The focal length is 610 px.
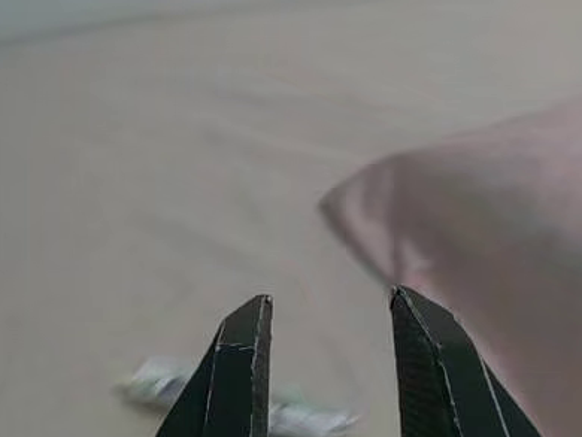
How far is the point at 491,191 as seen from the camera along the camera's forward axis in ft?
1.40

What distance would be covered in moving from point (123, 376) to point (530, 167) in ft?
1.01

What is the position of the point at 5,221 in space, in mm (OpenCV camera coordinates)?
(-257, 3, 539)

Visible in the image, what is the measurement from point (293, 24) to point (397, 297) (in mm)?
779

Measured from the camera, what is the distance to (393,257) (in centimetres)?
48.7

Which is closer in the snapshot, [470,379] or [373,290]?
[470,379]

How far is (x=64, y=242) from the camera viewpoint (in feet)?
1.70

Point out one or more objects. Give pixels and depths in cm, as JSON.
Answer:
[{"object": "small tube-like wrapper", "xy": [303, 421], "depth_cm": 36.6}]

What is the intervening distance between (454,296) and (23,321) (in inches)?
12.51

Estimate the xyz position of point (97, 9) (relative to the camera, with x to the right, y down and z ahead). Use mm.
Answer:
(-266, -288, 840)

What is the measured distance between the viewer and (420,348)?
9.2cm

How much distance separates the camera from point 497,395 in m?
0.08

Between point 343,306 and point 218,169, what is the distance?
0.21m

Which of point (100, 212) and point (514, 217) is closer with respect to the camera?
point (514, 217)

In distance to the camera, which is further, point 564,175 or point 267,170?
point 267,170

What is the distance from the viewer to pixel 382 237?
50.1cm

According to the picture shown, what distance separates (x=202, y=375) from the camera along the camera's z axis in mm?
84

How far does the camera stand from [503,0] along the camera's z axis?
0.88m
